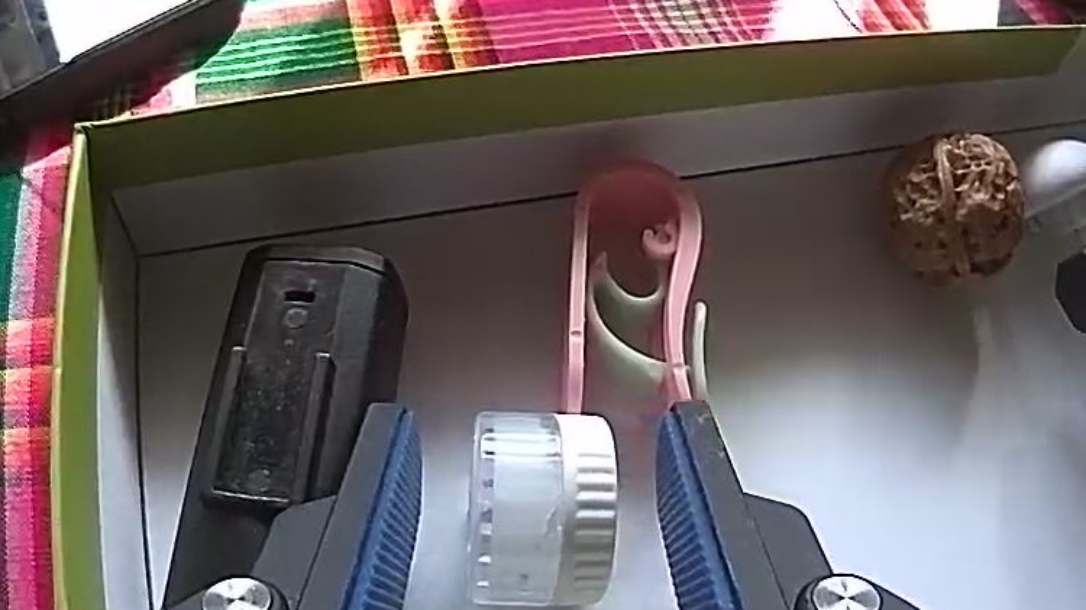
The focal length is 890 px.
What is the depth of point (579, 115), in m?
0.153
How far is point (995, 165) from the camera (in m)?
0.150
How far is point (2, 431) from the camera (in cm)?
13.0
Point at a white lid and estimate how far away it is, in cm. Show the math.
Position in the image: (537, 470)
Edges: (468, 508), (617, 508)
Span in pixels = 617 - 468 = 149 px
Real span: about 1.9 cm
Depth = focal length * real span / span in pixels = 890 * 1.9 / 149 = 11.3 cm
